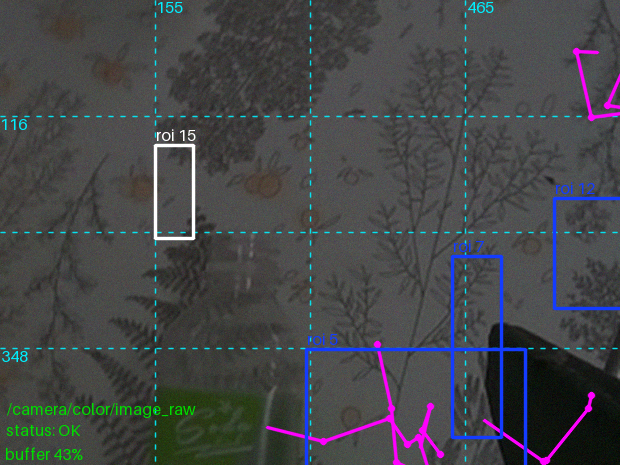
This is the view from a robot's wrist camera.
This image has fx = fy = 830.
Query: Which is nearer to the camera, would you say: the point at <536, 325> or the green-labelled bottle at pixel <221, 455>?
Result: the green-labelled bottle at pixel <221, 455>
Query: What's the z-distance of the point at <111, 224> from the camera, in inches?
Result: 15.1 inches
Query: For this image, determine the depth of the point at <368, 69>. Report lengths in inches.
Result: 15.4 inches
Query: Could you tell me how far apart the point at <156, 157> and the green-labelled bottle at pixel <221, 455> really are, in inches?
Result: 6.0 inches
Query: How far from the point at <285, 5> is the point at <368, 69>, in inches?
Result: 2.0 inches
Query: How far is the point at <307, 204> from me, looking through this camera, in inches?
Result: 15.0 inches
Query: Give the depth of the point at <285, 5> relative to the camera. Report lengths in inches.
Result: 15.8 inches
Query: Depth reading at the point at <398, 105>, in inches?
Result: 15.2 inches
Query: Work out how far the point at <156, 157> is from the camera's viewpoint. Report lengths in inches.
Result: 15.3 inches
